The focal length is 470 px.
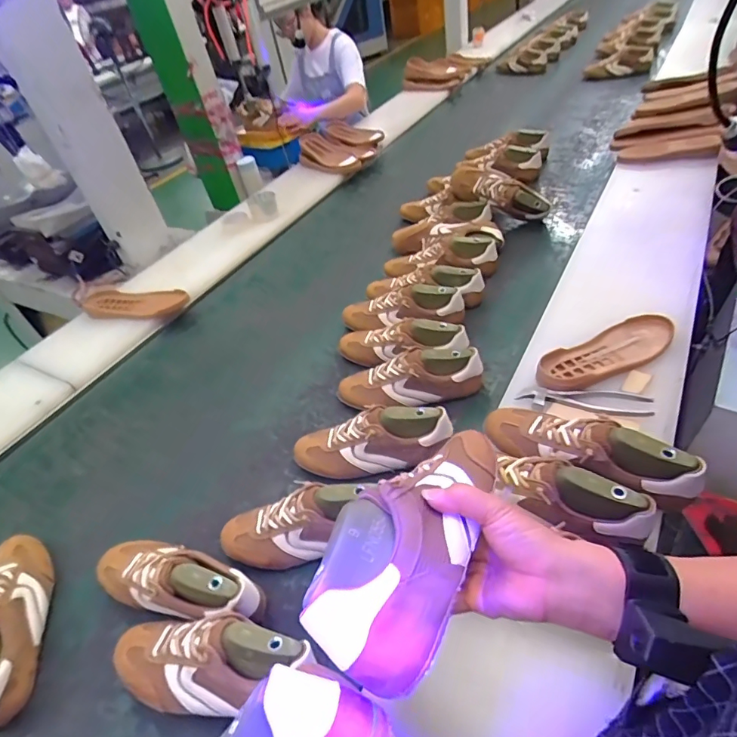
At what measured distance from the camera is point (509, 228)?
129.7cm

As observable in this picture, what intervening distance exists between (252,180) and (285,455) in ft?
4.943

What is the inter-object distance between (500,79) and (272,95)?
3.599ft

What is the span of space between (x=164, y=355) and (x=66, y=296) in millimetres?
601

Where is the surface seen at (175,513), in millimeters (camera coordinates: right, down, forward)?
(-324, 244, 786)

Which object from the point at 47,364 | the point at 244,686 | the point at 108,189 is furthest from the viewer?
the point at 108,189

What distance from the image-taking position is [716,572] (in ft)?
1.096

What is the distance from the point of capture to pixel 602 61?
202.9cm

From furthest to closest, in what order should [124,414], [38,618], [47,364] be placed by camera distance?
[47,364], [124,414], [38,618]

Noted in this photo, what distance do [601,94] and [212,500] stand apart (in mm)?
2087

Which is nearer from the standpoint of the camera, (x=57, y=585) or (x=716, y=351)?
(x=57, y=585)

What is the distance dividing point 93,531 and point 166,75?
1638 millimetres

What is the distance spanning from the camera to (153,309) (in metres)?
1.181

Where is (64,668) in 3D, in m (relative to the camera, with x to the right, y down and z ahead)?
(-0.410, 0.405, 0.632)

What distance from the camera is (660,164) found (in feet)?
4.093

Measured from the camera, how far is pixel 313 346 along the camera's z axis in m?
1.105

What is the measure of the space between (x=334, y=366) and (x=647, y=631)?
0.786 metres

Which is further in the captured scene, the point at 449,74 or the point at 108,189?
the point at 449,74

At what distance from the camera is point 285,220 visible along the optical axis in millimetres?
1557

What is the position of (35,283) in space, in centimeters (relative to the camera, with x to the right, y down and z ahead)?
(-110.9, -28.3, 156.1)

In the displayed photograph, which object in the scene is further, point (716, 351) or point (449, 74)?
point (449, 74)

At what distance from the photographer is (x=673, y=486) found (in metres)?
0.561

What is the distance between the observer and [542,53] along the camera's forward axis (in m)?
2.307
